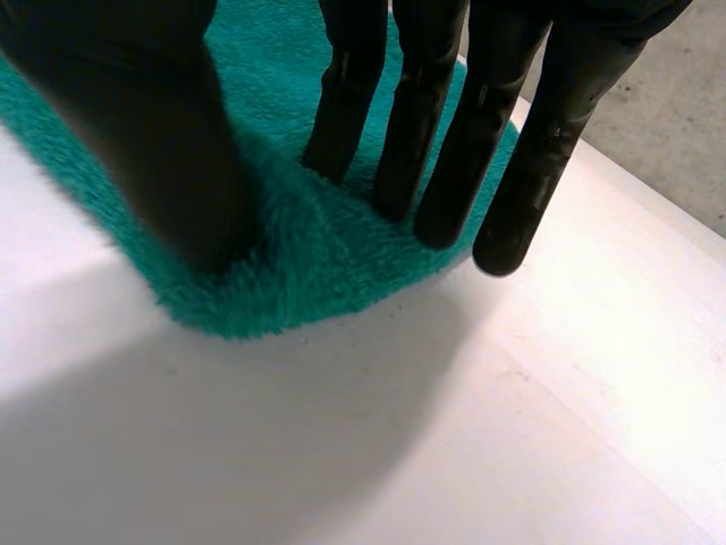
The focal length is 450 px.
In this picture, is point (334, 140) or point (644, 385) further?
point (644, 385)

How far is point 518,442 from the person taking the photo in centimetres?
13.6

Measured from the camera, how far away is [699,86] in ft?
1.73

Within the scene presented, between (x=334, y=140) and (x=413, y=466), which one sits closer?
(x=413, y=466)

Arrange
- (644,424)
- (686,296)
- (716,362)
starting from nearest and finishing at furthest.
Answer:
(644,424) < (716,362) < (686,296)

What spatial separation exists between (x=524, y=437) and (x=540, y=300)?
79 millimetres

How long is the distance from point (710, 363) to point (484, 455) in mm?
189

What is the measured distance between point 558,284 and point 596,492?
11.0 centimetres

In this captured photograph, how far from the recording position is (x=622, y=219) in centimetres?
37.6

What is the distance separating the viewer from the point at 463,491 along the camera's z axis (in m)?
0.12

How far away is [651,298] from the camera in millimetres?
271

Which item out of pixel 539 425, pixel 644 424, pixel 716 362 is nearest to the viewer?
pixel 539 425

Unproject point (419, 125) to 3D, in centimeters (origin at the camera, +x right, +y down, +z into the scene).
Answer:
(1.9, -4.5, 13.9)

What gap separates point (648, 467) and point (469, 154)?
0.12m

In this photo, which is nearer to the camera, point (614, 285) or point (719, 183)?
point (614, 285)

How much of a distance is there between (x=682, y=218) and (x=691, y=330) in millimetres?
326

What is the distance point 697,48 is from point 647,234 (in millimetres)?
305

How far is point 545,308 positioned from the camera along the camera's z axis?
197 millimetres

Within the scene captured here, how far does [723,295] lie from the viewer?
34.7 cm

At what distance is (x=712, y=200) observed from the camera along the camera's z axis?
548 millimetres

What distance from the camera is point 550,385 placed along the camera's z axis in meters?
0.16

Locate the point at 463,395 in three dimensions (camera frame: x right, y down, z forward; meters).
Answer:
(0.033, 0.040, 0.140)

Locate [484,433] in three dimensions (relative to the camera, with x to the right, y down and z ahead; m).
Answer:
(0.038, 0.049, 0.134)
